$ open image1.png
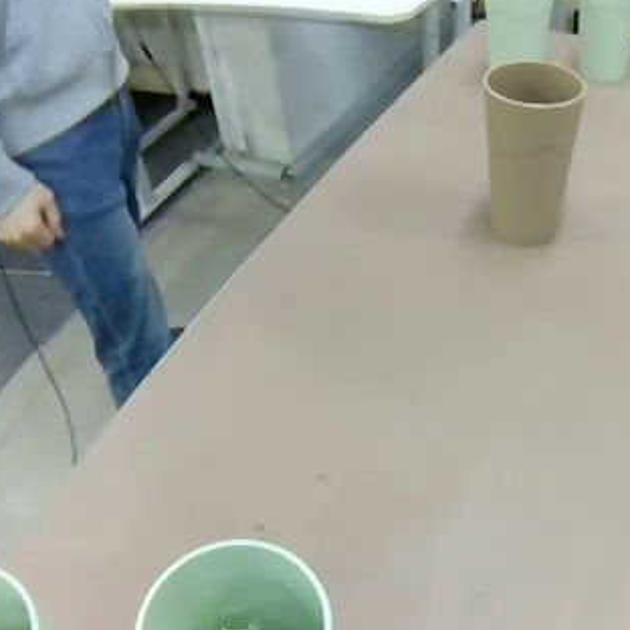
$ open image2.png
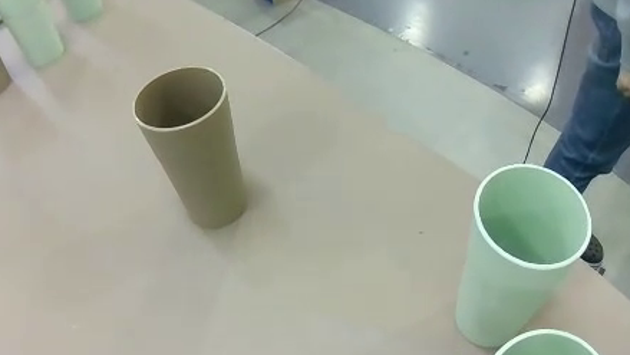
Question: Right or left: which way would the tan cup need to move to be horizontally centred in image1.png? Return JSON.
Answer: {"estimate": "left"}

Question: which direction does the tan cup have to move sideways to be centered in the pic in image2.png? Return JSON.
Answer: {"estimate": "right"}

